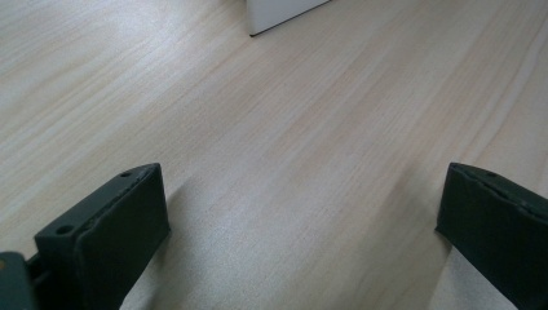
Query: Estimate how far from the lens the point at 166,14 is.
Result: 14.7cm.
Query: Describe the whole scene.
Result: A light surface with diagonal wood grain fills most of the view. Dark gripper jaws reach in from the lower left and the right, casting soft shadows. At the top, the corner of a white object is partly cut off by the edge of the picture.
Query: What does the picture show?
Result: It shows a pale wood-grain surface between two dark gripper jaws, with the corner of a white object at the top edge.
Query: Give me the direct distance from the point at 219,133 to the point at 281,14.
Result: 7.1cm.
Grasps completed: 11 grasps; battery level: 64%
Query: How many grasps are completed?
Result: 11 grasps are completed.
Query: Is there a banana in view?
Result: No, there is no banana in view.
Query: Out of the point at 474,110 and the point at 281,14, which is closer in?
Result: The point at 474,110.
